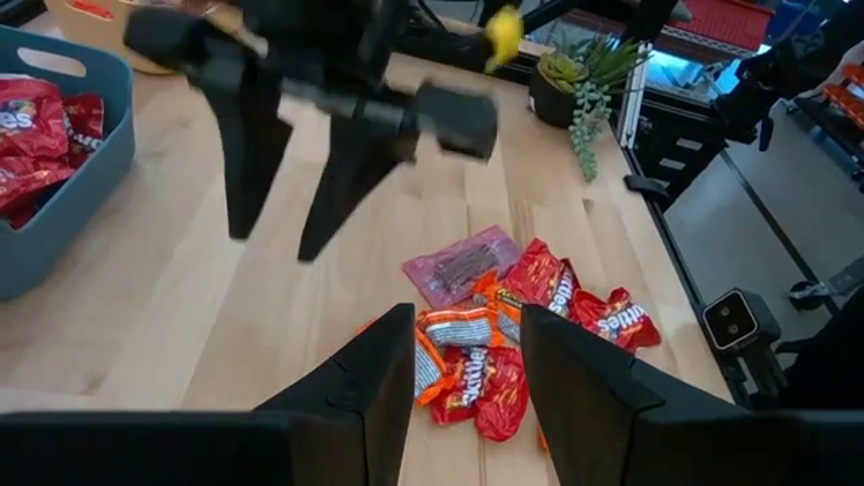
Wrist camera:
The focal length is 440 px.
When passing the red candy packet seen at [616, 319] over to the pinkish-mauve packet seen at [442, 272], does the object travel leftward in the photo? yes
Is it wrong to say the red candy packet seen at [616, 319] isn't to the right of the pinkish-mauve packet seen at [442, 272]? yes
